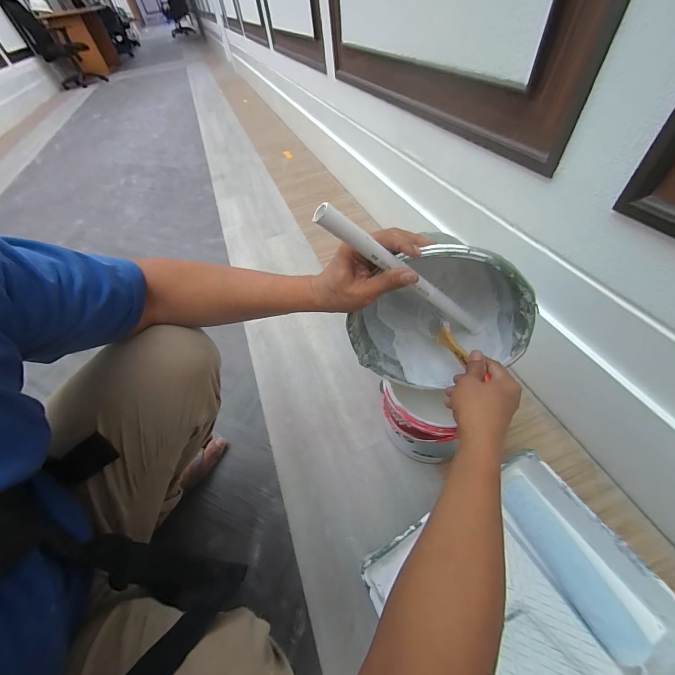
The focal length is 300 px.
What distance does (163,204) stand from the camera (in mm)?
1479

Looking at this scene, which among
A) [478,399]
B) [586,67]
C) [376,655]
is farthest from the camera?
[586,67]

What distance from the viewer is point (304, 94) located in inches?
60.77

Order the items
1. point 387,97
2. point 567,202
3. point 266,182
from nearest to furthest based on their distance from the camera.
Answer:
1. point 567,202
2. point 387,97
3. point 266,182

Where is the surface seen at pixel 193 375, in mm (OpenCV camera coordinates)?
(-178, 47, 364)

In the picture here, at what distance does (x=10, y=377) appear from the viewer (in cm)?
22.2

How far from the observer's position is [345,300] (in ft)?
1.165

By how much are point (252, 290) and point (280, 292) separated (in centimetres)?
3.5

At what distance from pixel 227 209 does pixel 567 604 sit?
1.651 m

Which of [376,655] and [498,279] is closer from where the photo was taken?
[376,655]

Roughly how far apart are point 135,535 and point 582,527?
25.82 inches

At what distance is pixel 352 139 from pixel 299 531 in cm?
136.2

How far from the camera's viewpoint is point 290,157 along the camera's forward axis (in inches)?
67.08

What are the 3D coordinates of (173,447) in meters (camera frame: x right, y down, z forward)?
(-0.203, 0.136, 0.365)

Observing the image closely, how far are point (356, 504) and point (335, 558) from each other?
9.4cm

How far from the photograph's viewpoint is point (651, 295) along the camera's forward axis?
0.411 m

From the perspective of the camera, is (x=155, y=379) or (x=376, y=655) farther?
(x=155, y=379)

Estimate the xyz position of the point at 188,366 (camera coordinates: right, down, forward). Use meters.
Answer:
(-0.183, 0.035, 0.362)

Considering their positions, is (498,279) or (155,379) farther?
(498,279)

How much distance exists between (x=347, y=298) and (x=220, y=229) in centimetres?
120.9

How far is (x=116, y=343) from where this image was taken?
0.343 metres

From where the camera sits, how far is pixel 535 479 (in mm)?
526

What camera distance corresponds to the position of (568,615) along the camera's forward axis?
0.423 m
